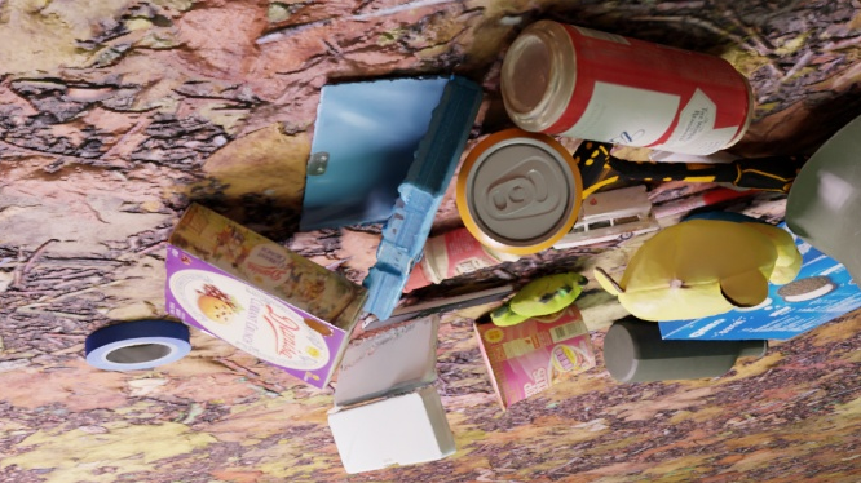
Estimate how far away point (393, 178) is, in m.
0.781
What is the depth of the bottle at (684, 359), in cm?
138.1
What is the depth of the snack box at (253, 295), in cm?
90.9
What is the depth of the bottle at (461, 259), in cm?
99.0
